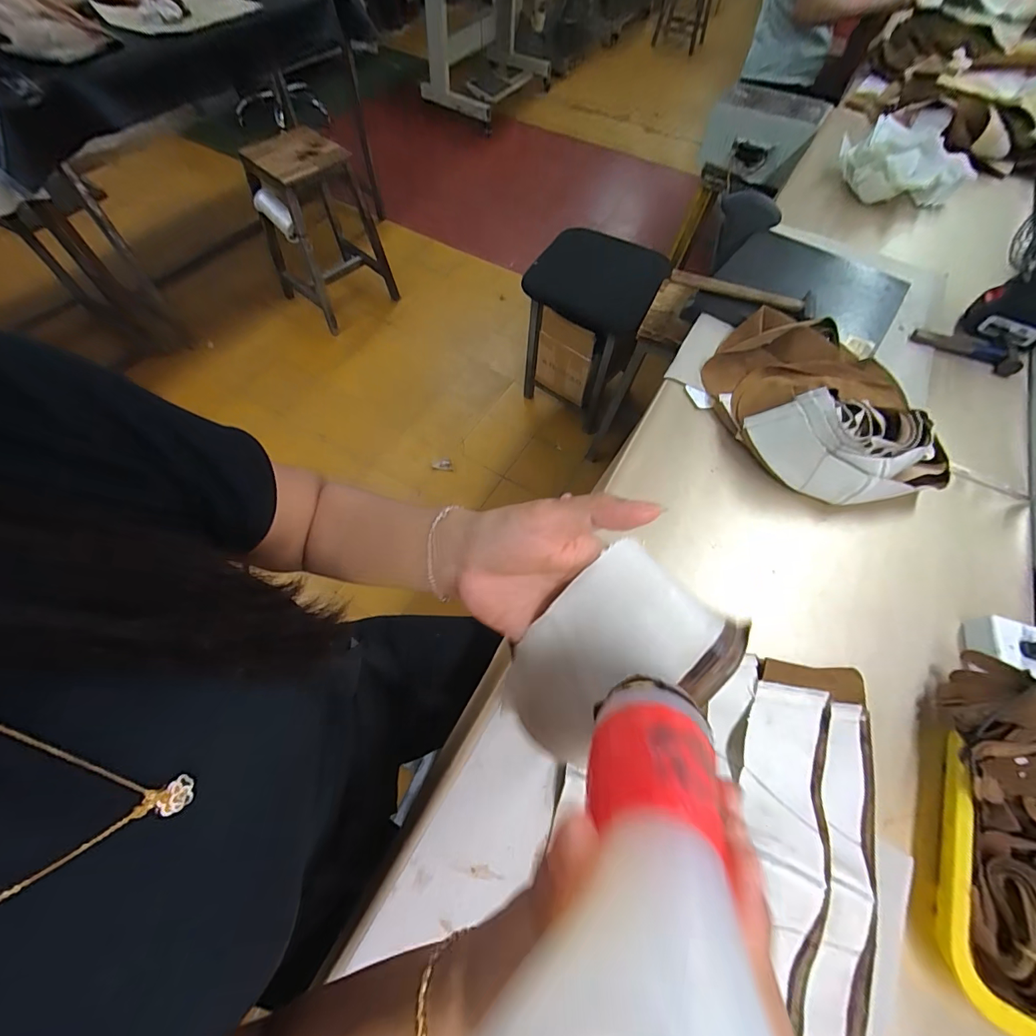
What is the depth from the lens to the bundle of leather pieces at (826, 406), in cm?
63.4
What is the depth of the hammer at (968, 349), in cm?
76.7
